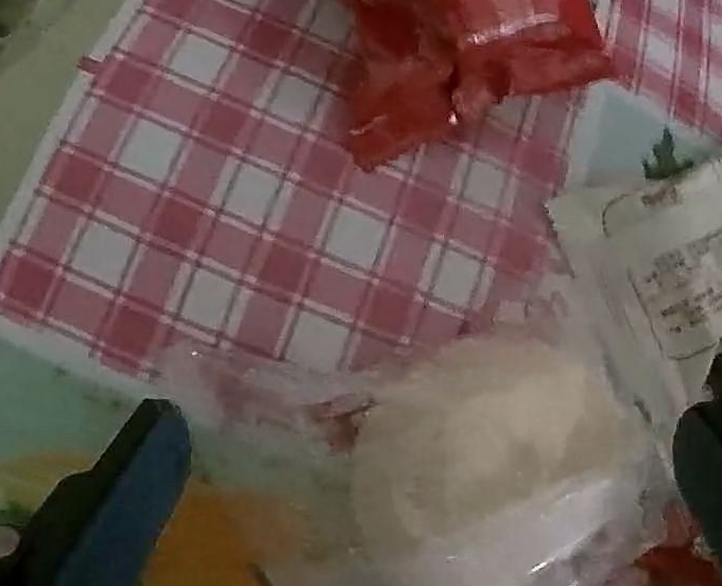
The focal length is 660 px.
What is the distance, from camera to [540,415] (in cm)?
11.2

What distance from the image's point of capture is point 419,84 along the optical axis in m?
0.14

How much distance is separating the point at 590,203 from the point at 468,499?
9.4 cm

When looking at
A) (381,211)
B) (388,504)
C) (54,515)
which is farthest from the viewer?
(381,211)

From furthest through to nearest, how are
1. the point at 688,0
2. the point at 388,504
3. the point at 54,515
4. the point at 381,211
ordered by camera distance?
the point at 688,0 → the point at 381,211 → the point at 388,504 → the point at 54,515

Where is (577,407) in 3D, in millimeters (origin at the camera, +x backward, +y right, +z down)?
(-114, 39, 22)

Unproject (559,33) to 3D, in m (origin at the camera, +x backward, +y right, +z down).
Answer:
(-0.137, 0.045, -0.060)

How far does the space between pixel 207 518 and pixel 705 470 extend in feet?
0.33

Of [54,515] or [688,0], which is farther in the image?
[688,0]

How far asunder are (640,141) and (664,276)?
0.05 metres

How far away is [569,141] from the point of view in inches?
6.75

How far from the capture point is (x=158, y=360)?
137 millimetres

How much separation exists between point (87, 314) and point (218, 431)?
0.125 feet

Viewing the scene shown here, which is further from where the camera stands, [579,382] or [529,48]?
[529,48]

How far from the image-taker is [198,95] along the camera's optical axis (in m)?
0.15

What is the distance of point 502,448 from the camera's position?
0.360 feet

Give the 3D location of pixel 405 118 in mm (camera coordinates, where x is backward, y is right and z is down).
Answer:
(-149, 10, -41)

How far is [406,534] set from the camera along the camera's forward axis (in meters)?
0.11

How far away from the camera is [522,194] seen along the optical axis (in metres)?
0.16

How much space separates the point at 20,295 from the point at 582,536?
0.414 ft

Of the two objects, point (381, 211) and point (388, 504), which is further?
point (381, 211)

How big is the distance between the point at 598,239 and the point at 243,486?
10.8 centimetres

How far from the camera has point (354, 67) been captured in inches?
6.25
